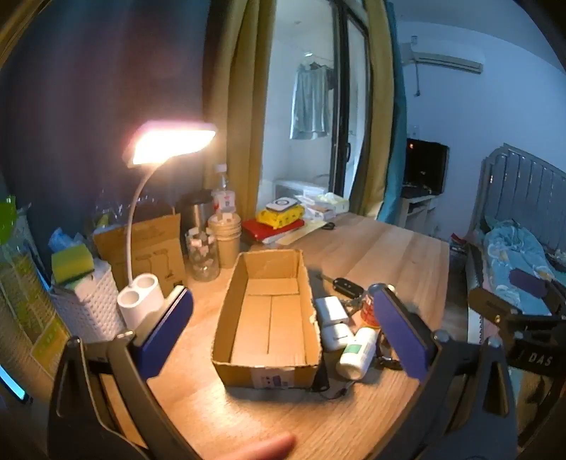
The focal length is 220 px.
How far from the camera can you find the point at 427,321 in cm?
31.6

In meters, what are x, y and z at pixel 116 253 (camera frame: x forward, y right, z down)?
(0.278, -0.268, 0.041)

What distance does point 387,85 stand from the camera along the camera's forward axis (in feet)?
3.239

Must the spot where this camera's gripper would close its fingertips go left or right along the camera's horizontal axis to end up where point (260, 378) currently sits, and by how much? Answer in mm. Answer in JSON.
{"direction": "left", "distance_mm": 23}

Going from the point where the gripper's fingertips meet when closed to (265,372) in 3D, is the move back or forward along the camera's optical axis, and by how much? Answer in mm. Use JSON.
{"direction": "forward", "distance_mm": 68}

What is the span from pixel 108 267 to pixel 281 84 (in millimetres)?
2534

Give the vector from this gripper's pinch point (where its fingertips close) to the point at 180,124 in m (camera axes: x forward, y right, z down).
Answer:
(0.046, -0.097, -0.135)

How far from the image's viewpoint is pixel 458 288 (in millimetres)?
1383

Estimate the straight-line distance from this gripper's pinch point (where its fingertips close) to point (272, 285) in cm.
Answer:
31.3

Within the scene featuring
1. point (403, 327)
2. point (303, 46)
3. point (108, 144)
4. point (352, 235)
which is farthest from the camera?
point (303, 46)

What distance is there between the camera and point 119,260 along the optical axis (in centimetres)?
28.7

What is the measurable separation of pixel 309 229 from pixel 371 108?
0.981 metres

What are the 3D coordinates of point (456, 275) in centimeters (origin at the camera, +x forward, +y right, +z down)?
(156.8, 172.1, 45.9)

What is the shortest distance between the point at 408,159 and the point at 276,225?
170.6 centimetres

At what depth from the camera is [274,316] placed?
0.354m

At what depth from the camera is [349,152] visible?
1224mm

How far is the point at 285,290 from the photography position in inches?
16.41

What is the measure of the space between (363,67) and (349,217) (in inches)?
57.01

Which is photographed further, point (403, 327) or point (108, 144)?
point (108, 144)

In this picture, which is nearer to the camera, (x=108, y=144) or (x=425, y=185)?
(x=108, y=144)

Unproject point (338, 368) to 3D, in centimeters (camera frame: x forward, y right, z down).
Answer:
(23.6, 7.6, 18.4)

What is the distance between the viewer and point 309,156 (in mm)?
2292

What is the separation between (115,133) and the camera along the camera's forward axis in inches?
11.54

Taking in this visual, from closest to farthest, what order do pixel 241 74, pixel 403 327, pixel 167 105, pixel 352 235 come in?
pixel 403 327 < pixel 167 105 < pixel 241 74 < pixel 352 235

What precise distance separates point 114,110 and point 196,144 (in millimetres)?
240

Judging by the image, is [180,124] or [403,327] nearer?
[403,327]

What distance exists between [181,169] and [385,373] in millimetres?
550
